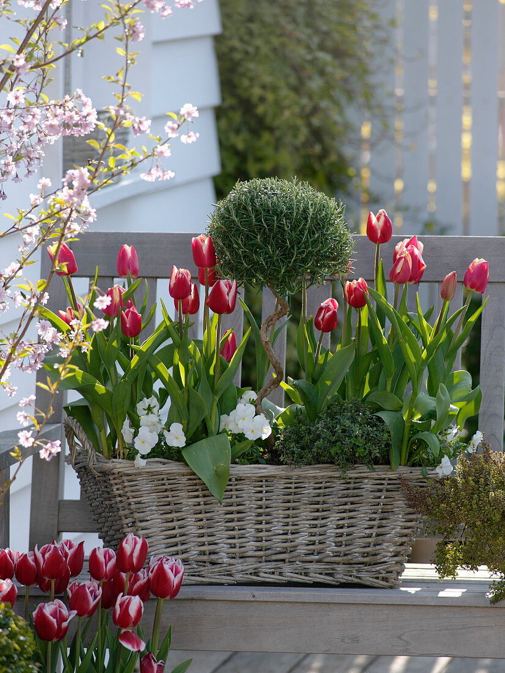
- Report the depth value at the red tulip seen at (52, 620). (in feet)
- ~5.2 feet.
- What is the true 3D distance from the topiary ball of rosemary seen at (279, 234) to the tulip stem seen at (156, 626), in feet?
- ~1.9 feet.
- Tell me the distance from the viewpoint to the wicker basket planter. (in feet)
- ~5.7 feet.
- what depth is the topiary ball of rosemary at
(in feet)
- ~5.5 feet.
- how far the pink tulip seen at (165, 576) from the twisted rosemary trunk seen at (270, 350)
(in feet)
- ~1.2 feet.
